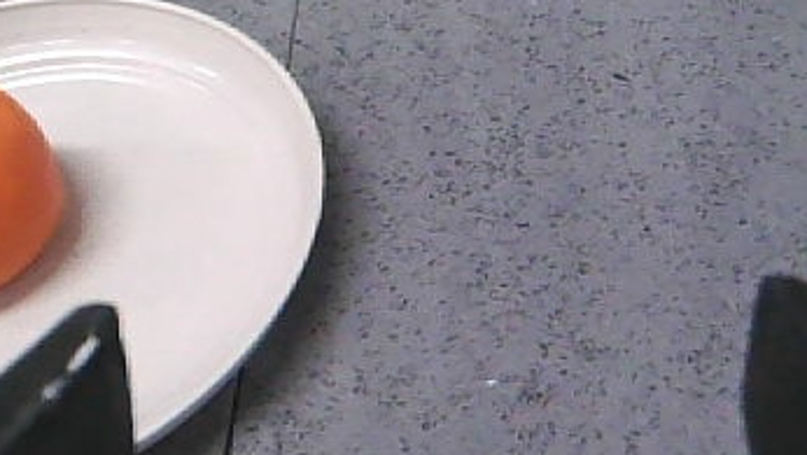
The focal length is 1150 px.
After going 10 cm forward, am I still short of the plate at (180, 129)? yes
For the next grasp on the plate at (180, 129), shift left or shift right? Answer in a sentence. To reach the plate at (180, 129), the hand has to go left.
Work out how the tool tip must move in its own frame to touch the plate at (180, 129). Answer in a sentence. It's 9.1 cm left, 9.1 cm down and 26.7 cm forward in the gripper's frame.
